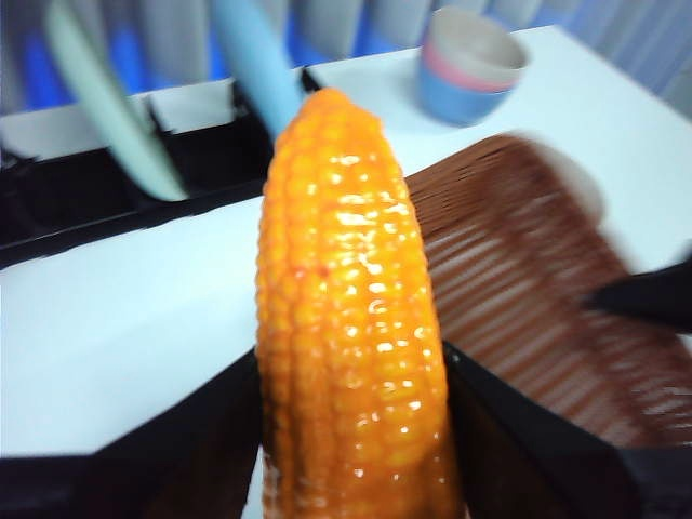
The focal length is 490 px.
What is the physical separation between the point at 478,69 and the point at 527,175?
0.28 m

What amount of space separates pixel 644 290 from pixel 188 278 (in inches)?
15.07

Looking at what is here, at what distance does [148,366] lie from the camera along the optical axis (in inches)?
16.51

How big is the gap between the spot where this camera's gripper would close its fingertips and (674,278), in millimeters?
206

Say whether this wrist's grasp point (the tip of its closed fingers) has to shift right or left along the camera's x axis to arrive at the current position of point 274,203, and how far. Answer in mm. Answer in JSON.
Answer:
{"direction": "left", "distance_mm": 19}

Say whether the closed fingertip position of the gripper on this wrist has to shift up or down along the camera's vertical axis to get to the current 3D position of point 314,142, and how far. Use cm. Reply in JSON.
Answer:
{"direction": "up", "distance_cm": 5.6}

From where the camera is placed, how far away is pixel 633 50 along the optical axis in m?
1.18

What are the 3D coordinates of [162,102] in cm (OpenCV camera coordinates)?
(-24.4, -20.2, 63.0)

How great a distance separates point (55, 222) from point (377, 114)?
0.43 meters

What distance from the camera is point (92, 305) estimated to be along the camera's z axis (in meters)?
0.44

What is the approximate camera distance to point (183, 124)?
61.2 cm

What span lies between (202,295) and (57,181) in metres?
0.19

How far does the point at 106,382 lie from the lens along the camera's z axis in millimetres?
404

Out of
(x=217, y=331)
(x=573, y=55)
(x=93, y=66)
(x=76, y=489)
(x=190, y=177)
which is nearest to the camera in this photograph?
(x=76, y=489)

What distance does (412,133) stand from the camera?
68.8cm

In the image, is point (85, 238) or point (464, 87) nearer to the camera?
point (85, 238)

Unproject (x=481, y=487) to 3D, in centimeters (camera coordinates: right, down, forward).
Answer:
(2.5, 4.5, 9.9)

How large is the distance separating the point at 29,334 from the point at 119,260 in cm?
9.9

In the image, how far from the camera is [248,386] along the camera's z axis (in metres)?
0.11

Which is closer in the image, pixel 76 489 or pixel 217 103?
pixel 76 489

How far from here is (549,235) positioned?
0.40 meters

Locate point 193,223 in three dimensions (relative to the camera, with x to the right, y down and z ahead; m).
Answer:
(-0.171, -0.039, 0.521)

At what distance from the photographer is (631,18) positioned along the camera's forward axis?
3.623ft

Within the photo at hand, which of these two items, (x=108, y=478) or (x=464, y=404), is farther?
(x=464, y=404)

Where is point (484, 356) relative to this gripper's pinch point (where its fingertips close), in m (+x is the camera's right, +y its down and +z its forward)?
(0.100, 0.044, 0.256)

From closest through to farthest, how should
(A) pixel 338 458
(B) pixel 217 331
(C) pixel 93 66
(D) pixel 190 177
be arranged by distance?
(A) pixel 338 458
(C) pixel 93 66
(B) pixel 217 331
(D) pixel 190 177

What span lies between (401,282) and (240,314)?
38.4 cm
